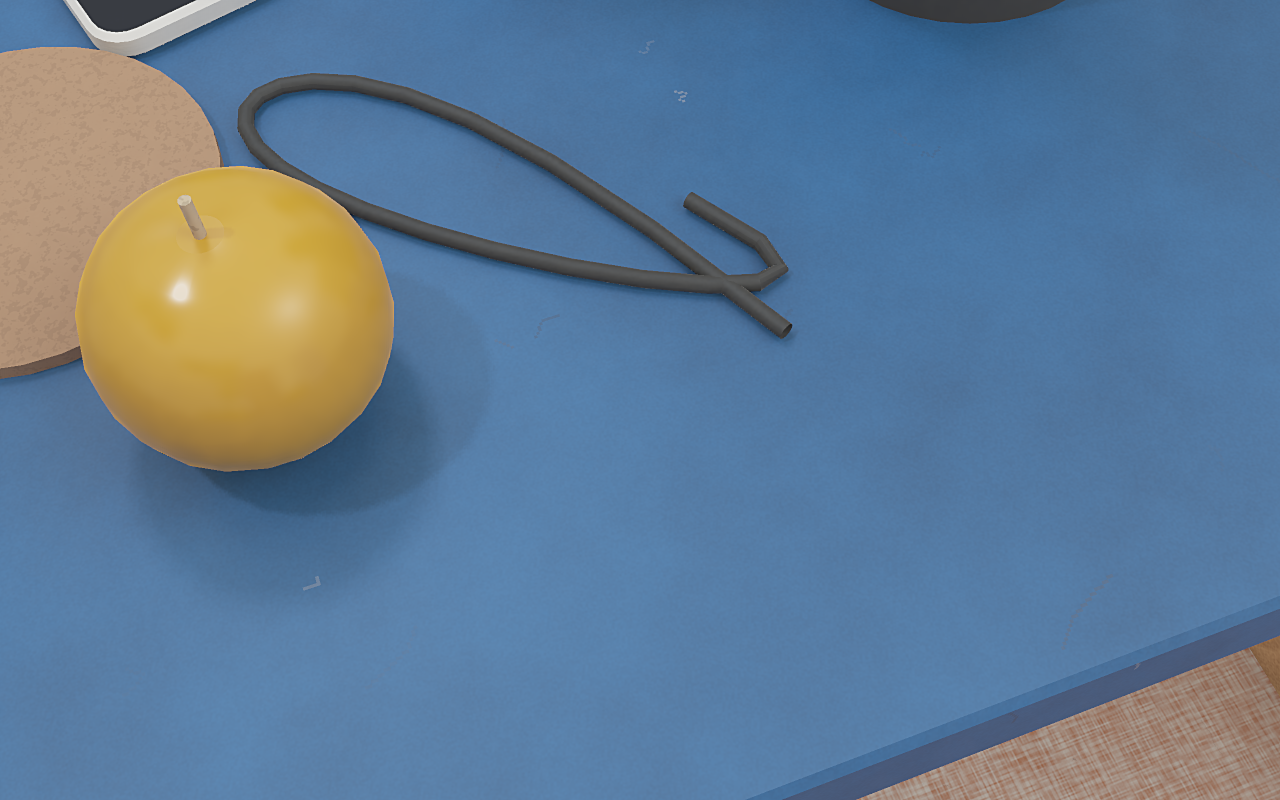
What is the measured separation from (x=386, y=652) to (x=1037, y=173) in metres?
0.190

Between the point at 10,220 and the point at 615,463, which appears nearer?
the point at 615,463

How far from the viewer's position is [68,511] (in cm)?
29.5

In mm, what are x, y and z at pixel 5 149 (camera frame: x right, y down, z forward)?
(-155, -61, 341)

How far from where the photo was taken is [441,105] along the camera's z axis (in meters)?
0.346

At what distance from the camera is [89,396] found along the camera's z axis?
0.310 meters

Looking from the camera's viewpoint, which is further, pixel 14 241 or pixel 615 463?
pixel 14 241

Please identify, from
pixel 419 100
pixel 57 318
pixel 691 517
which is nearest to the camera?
pixel 691 517

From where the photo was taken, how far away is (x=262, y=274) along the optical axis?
259 millimetres

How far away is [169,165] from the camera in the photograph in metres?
0.338

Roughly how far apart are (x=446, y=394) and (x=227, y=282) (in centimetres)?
6.5

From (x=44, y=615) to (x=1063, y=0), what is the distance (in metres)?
0.288

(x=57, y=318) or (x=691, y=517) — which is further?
(x=57, y=318)

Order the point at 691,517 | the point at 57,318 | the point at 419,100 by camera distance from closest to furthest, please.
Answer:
the point at 691,517
the point at 57,318
the point at 419,100

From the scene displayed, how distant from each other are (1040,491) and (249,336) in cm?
16.4

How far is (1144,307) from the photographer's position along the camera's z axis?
319mm

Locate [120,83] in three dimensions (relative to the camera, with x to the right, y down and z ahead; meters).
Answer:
(-0.131, -0.080, 0.351)

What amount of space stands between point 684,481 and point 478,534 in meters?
0.045

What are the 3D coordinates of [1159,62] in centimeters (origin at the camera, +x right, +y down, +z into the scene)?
(13.3, -8.6, 35.6)

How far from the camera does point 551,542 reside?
291 millimetres

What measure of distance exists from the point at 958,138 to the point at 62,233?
21.6cm

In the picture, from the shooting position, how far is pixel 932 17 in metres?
0.364

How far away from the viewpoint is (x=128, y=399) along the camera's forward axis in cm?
26.3
